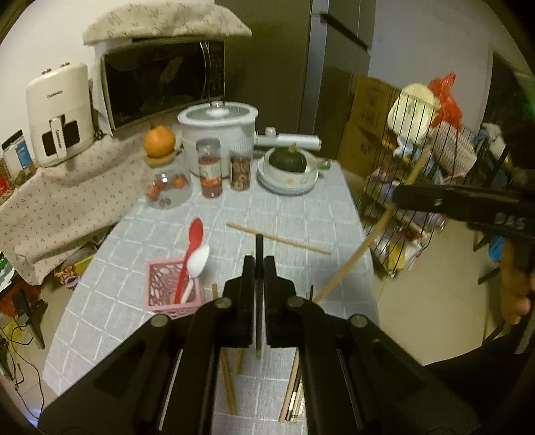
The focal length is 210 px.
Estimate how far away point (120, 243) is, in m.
0.390
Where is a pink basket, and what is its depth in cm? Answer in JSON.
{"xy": [162, 274], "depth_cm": 27.9}
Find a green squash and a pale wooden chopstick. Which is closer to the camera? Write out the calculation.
Green squash: at (285, 159), depth ≈ 50.6 cm
Pale wooden chopstick: at (229, 224), depth ≈ 45.8 cm
Compare the depths: 45.8 < 50.6
Closer: pale wooden chopstick
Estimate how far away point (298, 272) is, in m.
0.380
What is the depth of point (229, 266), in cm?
38.1
